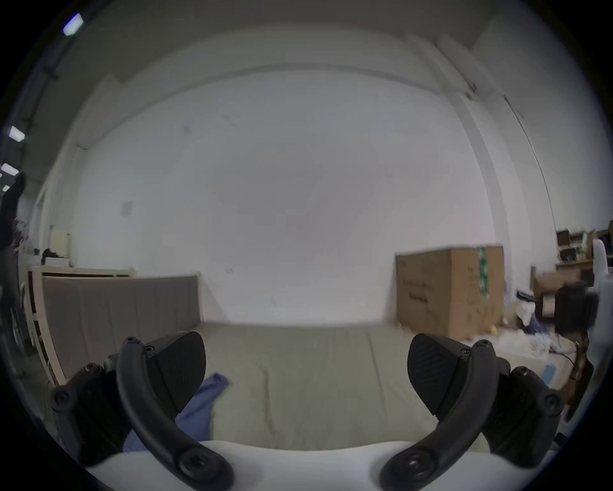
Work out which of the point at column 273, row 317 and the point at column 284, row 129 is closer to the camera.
The point at column 273, row 317.
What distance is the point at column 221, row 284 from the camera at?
Roughly 127 cm.
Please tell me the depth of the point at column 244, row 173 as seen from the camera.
Roughly 139 cm.
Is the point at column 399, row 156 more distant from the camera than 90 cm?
Yes.
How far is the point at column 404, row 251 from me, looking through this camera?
Roughly 132 cm.
